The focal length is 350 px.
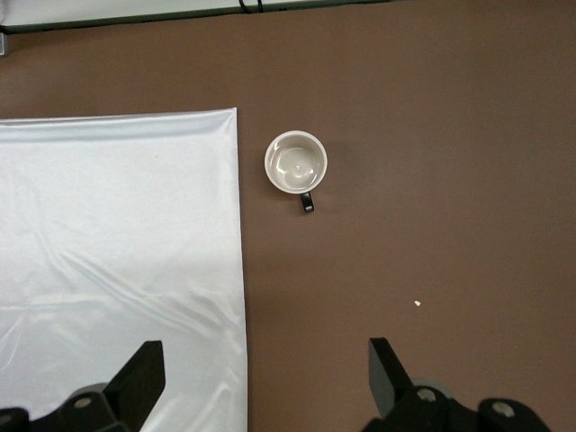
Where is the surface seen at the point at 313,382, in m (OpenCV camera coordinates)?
(0.041, 0.290, 0.608)

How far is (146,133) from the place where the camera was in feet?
2.05

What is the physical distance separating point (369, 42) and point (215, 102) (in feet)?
0.95

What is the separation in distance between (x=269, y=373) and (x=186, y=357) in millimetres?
149

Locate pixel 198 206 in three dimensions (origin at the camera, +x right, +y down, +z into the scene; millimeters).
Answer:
(-164, -19, 622)

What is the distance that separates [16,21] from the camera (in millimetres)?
639

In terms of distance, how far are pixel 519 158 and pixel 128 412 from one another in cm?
66.6

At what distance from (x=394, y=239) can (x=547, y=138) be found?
307 millimetres

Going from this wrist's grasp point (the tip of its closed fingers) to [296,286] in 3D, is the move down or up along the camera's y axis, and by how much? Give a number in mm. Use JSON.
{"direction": "down", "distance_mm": 62}

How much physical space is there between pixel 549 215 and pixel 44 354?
0.93 metres

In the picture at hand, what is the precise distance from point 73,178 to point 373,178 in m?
0.55

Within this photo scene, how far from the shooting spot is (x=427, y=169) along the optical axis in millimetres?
596

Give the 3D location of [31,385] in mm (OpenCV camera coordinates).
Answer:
(-474, 309, 634)

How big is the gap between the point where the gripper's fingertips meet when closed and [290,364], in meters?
0.49

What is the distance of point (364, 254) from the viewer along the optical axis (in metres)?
0.60

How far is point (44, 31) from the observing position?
644 mm

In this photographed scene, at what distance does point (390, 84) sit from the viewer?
598 millimetres

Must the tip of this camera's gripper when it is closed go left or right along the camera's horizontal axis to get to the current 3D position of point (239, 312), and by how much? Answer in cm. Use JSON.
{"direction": "left", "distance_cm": 7.8}

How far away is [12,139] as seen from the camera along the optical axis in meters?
0.65

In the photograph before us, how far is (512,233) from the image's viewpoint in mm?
587

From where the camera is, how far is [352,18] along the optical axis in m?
0.60

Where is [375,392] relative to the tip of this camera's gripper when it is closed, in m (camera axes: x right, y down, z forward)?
(0.044, 0.009, -0.028)
